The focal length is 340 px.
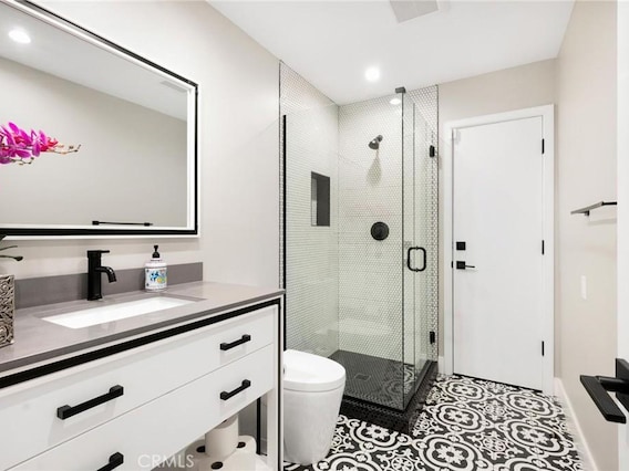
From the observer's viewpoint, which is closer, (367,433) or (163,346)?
(163,346)

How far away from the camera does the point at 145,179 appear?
5.21 feet

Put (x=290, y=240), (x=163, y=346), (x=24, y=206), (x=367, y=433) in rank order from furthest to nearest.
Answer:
(x=290, y=240)
(x=367, y=433)
(x=24, y=206)
(x=163, y=346)

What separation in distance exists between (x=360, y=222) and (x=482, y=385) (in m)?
1.64

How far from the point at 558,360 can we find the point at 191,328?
8.79 ft

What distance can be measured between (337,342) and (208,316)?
1704 mm

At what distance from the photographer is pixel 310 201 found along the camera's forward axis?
103 inches

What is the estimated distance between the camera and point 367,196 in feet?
8.07

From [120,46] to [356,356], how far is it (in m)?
2.33

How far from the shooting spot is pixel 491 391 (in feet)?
8.39

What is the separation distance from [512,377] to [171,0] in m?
3.36

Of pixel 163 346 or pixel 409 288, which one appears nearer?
pixel 163 346

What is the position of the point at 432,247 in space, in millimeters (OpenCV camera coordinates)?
(1002, 98, 2850)

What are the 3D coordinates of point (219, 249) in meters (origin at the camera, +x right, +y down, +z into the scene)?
(-0.54, 0.08, 1.95)

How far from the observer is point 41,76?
1.24 meters

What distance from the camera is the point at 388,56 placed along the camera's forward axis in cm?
243

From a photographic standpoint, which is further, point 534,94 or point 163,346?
point 534,94

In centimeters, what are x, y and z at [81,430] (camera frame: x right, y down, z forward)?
(-56, 47, 81)

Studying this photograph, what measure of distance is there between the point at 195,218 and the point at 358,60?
66.3 inches

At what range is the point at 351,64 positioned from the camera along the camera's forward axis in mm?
2545

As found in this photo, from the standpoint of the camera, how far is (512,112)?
8.64 ft

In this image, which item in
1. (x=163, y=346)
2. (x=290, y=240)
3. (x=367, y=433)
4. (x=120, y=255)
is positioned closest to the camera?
(x=163, y=346)

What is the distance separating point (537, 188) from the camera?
2551 mm
